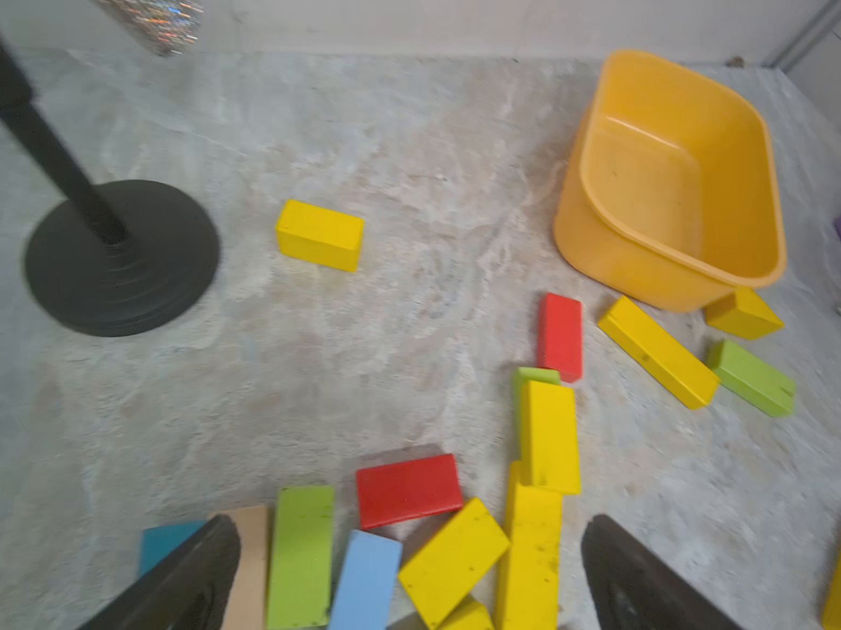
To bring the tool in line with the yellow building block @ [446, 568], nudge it right.
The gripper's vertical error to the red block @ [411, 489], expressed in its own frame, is 79mm down.
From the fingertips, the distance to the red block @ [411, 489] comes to 110mm.
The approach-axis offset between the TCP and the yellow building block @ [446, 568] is 50mm.
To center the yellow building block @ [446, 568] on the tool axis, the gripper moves 17mm to the right and 102mm down.
